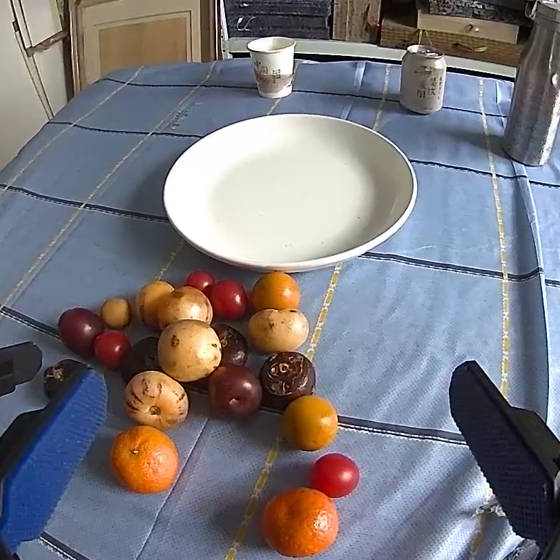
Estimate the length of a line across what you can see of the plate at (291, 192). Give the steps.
Real size ≈ 25.2 cm
Opposite edges: (163, 192), (416, 192)
Size in pixels = 416 - 163 = 253 px
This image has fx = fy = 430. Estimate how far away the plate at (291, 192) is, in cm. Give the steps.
Depth = focal length · real size / size in pixels = 430 · 25.2 / 253 = 42.8 cm
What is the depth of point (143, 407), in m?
0.265
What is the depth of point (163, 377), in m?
0.275
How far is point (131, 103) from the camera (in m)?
0.665
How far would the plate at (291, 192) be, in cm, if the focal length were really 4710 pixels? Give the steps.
Depth = focal length · real size / size in pixels = 4710 · 25.2 / 253 = 469.1 cm
